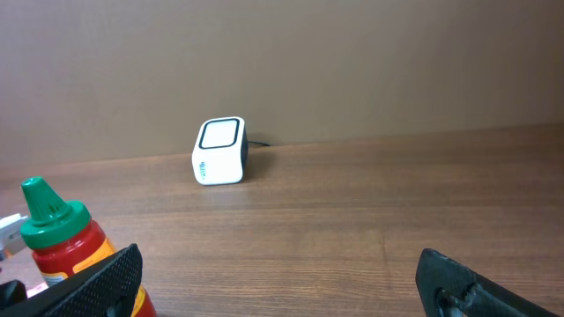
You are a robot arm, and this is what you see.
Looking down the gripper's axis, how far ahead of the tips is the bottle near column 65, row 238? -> Approx. 0.078 m.
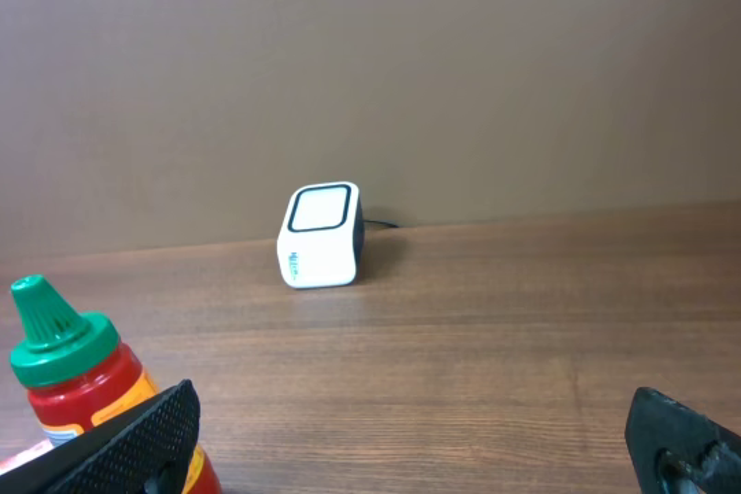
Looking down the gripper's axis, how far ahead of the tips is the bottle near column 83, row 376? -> Approx. 0.078 m.
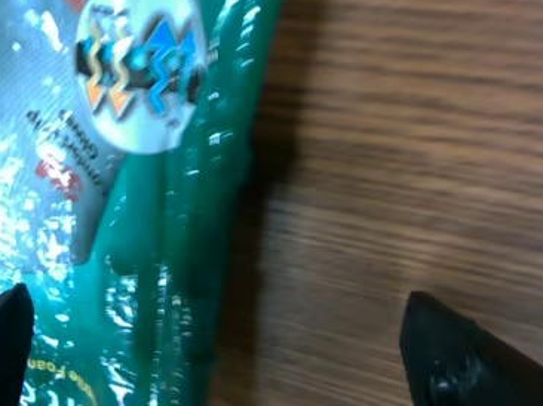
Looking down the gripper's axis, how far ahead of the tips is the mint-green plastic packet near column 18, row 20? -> Approx. 0.026 m.
